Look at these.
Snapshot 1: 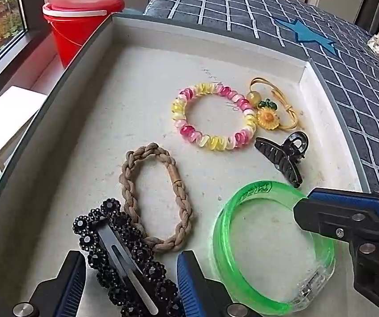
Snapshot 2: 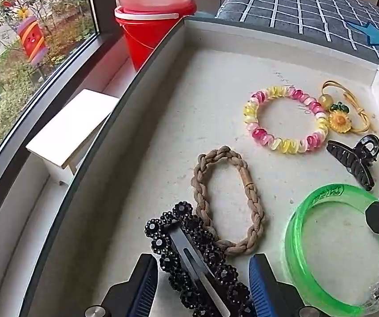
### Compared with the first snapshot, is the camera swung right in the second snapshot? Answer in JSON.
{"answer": "no"}

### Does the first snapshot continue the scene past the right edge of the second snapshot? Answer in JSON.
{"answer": "yes"}

